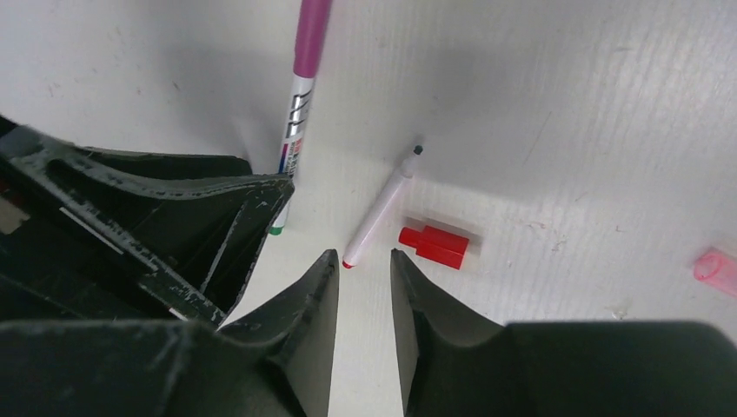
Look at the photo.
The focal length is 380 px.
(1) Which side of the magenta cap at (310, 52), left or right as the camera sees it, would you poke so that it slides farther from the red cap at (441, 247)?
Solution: right
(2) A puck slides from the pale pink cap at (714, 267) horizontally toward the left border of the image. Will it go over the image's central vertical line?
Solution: yes
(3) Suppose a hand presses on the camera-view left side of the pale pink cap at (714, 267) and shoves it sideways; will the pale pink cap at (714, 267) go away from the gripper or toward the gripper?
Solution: away from the gripper
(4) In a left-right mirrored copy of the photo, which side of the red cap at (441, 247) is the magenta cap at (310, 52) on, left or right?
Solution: right
